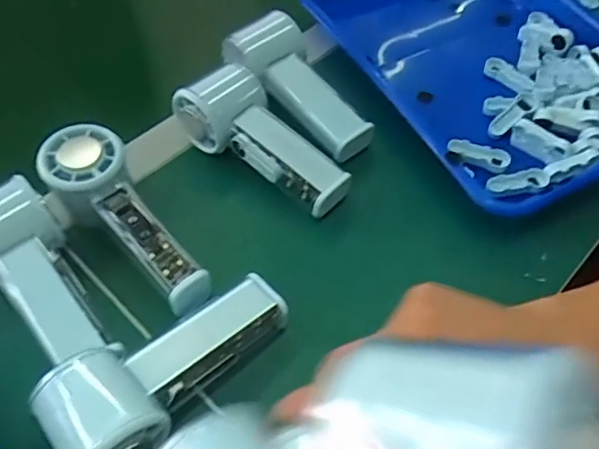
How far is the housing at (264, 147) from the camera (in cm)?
43.4
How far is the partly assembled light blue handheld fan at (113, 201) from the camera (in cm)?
38.1
